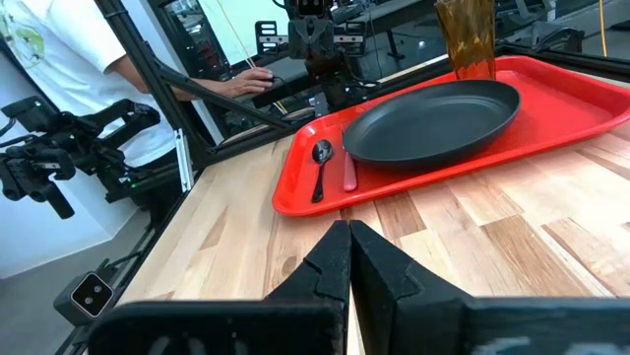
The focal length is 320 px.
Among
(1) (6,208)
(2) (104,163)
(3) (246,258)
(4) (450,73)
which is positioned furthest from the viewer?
(1) (6,208)

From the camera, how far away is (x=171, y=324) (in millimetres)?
35

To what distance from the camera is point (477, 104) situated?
49.2cm

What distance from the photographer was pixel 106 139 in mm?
762

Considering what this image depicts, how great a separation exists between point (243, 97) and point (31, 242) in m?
2.789

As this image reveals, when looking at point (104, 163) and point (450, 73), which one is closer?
point (450, 73)

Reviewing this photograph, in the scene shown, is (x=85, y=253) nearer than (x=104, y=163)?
No

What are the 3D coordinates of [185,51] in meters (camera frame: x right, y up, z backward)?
(-1.460, 1.383, -3.458)

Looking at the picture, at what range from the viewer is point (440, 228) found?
32.3cm

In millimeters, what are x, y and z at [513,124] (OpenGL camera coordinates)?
(262, 73, -430)

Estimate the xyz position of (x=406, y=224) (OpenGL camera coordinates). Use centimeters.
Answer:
(9.4, -4.9, -34.7)

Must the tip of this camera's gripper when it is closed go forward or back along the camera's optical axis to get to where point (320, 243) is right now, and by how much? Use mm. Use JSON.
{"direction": "back", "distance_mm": 24}

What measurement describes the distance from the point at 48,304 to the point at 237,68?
2412 millimetres

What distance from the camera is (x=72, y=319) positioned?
0.380 meters

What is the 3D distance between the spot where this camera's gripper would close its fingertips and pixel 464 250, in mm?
221

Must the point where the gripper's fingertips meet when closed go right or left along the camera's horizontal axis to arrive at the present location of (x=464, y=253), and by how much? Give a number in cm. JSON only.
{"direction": "right", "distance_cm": 11.9}

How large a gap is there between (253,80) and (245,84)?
0.029m

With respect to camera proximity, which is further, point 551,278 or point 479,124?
point 479,124

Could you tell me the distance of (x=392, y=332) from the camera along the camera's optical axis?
0.061 meters

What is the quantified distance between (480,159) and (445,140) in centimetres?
9.7

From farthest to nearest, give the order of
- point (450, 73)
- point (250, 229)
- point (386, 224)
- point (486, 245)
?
point (450, 73) → point (250, 229) → point (386, 224) → point (486, 245)

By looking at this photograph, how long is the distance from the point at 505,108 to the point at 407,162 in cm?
17.5

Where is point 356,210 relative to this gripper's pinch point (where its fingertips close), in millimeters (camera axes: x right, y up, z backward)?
(36, -21, -293)

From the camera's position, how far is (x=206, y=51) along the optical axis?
3.345m

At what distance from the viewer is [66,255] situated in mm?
2760

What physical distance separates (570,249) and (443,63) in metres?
0.589

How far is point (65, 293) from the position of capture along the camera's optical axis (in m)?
0.379
